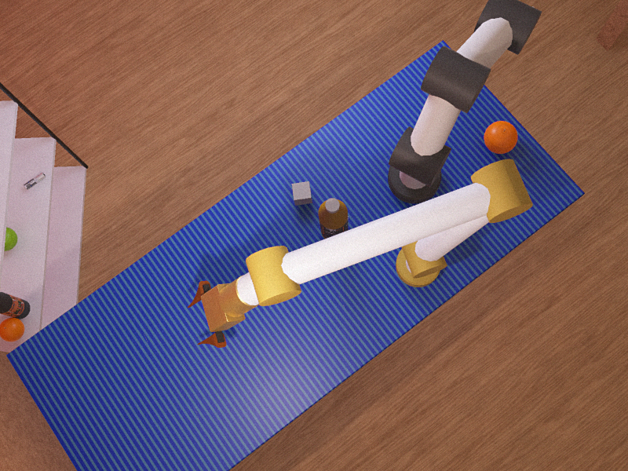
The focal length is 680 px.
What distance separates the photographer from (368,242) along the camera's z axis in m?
1.16

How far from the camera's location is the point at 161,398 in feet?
5.04

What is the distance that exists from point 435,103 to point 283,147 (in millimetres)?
1186

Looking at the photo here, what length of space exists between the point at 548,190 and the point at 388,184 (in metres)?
0.38

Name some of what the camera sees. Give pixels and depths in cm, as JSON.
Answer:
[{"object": "bottle", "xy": [333, 217], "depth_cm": 145.6}, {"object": "cube", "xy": [301, 193], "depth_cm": 160.1}]

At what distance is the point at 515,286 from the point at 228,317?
4.414 ft

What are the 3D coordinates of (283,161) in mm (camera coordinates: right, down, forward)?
(-74, -182, 1668)

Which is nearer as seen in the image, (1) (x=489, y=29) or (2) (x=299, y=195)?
(1) (x=489, y=29)

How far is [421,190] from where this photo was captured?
1595mm

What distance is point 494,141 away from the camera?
1.59 meters

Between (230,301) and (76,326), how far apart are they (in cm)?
53.5

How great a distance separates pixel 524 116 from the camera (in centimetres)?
247.8

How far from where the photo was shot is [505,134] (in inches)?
62.27

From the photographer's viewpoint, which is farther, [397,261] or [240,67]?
[240,67]

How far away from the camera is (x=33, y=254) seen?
2142mm

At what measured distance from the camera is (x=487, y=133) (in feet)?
5.27

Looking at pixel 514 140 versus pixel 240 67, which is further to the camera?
pixel 240 67

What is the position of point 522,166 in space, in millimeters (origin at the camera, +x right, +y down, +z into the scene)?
(499, -165, 1634)
